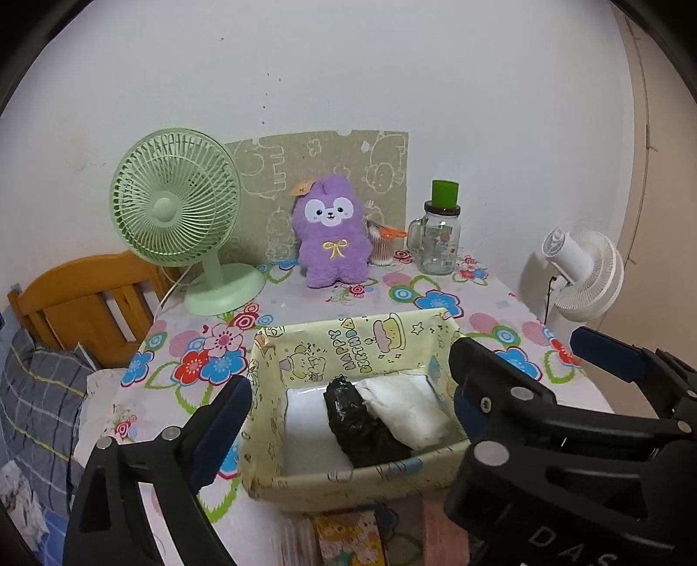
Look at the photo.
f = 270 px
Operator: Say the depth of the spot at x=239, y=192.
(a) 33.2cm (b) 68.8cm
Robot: a
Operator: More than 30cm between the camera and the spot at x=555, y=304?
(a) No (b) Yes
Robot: b
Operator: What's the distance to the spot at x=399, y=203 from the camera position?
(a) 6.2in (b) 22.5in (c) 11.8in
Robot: b
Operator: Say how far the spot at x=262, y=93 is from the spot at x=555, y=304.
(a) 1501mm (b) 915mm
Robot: b
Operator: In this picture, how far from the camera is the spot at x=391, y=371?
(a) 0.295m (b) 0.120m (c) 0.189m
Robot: a
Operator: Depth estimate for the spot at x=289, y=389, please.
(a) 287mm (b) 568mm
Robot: a
